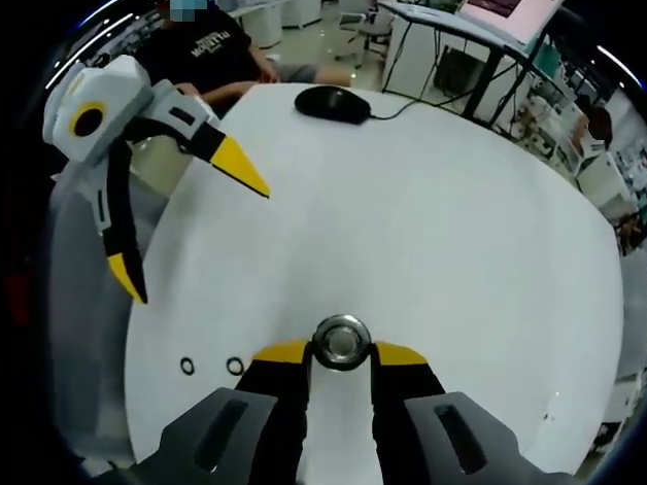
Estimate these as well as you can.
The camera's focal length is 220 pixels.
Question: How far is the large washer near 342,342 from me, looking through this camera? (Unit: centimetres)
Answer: 12.4 centimetres.

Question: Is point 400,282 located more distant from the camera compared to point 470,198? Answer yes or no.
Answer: No.

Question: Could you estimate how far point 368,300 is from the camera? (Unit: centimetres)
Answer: 18.3 centimetres.

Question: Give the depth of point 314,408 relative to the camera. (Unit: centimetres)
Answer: 14.8 centimetres.

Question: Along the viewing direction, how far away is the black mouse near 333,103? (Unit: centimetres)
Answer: 25.1 centimetres.

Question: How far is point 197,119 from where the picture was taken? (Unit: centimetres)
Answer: 11.0 centimetres.

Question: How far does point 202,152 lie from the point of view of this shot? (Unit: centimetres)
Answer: 11.6 centimetres.

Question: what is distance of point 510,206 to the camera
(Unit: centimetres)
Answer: 21.7 centimetres.

